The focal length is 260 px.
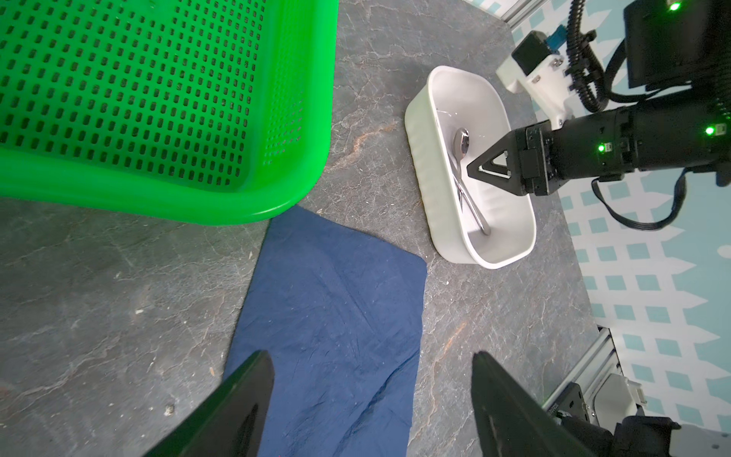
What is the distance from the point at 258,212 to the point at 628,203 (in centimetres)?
70.4

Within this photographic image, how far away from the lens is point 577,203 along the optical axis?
0.59 meters

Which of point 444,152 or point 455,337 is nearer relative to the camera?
point 444,152

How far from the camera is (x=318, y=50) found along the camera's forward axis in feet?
0.63

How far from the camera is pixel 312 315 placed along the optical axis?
0.24m

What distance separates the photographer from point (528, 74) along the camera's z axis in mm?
258

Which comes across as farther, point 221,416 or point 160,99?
point 160,99

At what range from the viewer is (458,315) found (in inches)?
13.53

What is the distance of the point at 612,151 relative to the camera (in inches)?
8.73

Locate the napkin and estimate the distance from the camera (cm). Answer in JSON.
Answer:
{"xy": [336, 285], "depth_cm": 25.9}

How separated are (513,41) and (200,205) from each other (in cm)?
76.2

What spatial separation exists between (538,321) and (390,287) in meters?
0.32

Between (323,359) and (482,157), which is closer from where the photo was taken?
(323,359)

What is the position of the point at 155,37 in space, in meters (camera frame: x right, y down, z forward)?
(-0.181, -0.145, 0.215)

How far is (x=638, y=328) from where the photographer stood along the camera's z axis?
1.759 ft

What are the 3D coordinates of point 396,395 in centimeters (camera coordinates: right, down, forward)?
(2.7, 17.0, 26.6)

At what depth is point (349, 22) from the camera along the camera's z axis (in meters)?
0.34

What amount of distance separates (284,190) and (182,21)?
0.20m
